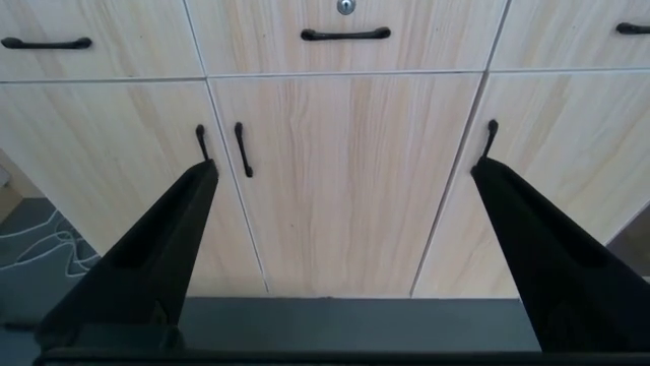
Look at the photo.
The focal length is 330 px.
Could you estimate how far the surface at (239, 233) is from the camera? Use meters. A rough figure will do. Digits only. 0.86
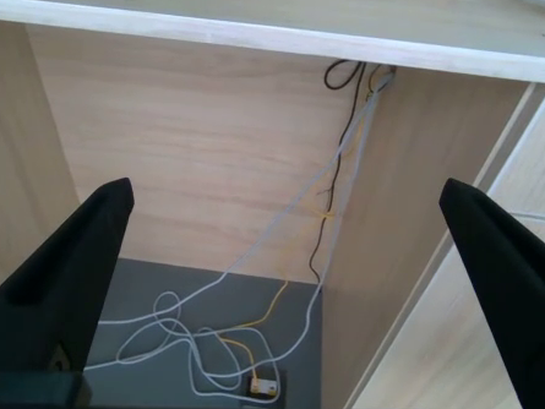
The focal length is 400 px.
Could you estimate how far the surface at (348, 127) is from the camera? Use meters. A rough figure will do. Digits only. 0.93
